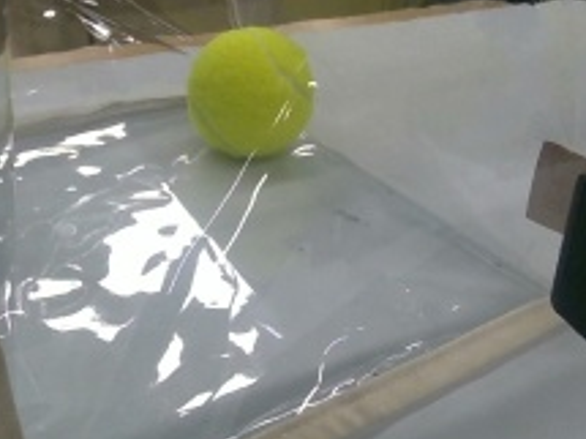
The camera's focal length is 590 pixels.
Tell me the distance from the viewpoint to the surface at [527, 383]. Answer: The surface at [527, 383] sits about 19.4 cm away.
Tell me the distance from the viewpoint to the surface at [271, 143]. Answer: The surface at [271, 143] sits about 29.7 cm away.
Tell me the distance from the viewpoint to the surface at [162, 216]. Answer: The surface at [162, 216] sits about 25.5 cm away.
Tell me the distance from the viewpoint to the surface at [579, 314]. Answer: The surface at [579, 314] sits about 9.0 cm away.
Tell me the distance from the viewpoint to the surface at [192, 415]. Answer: The surface at [192, 415] sits about 17.0 cm away.
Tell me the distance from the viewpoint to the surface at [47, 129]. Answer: The surface at [47, 129] sits about 31.9 cm away.
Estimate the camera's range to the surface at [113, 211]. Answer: Estimated at 25.4 cm.
